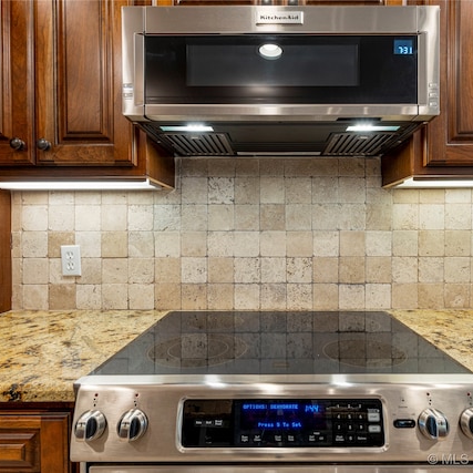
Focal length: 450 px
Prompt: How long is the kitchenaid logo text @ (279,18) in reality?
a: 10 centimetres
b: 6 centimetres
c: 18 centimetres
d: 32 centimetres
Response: a

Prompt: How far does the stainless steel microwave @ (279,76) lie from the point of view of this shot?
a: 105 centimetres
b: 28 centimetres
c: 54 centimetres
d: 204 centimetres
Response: a

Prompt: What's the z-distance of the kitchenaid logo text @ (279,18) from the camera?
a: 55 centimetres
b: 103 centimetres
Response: b

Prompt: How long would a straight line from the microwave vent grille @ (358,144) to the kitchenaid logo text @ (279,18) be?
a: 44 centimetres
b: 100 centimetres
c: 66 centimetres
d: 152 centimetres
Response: a

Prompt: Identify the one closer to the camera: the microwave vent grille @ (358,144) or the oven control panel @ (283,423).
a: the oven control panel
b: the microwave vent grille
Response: a

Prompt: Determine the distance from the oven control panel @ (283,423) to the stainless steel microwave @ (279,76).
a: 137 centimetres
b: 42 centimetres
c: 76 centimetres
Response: c

